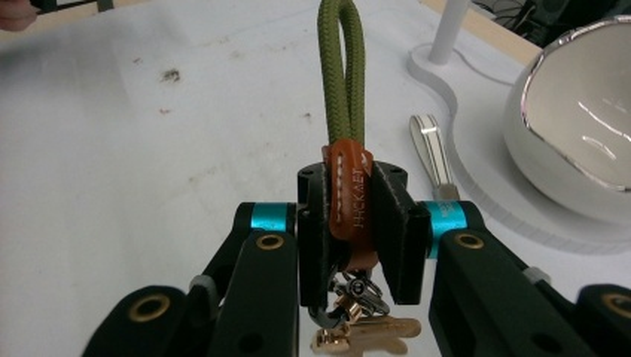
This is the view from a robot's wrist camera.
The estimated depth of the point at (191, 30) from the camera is 393 millimetres.
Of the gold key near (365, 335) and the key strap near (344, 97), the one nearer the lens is the gold key.
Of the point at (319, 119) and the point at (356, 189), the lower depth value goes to the point at (356, 189).
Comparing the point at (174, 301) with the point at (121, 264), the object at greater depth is the point at (121, 264).
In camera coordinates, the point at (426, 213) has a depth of 74 millimetres.
